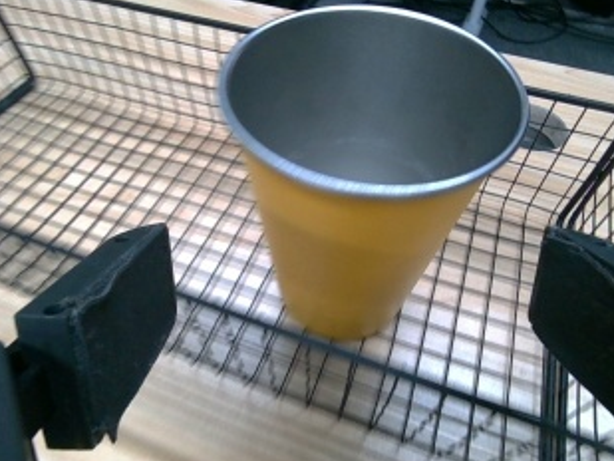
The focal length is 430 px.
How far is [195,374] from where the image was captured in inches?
7.35

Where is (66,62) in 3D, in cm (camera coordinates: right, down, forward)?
(-18.4, -12.9, 33.2)

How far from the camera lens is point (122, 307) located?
7.1cm

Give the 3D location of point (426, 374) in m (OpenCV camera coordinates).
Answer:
(0.051, 0.062, 0.185)

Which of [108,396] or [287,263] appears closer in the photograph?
[108,396]

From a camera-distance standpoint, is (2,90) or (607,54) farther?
(607,54)

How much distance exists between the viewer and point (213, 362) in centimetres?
19.0

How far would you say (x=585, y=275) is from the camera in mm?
72

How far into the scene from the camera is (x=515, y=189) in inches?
9.83

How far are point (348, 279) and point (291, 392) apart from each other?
72 mm

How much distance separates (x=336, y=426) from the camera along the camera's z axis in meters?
0.17

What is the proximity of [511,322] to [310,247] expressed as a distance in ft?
0.41

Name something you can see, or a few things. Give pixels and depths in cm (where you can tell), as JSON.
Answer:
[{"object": "yellow cup", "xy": [362, 193], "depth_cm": 9.7}, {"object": "black wire basket", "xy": [14, 144]}]

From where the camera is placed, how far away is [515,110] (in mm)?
118

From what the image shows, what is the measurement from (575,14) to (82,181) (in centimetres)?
198.9

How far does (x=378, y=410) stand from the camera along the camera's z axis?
6.95 inches

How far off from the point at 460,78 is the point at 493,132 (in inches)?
0.96

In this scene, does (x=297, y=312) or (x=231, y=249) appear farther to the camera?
(x=231, y=249)
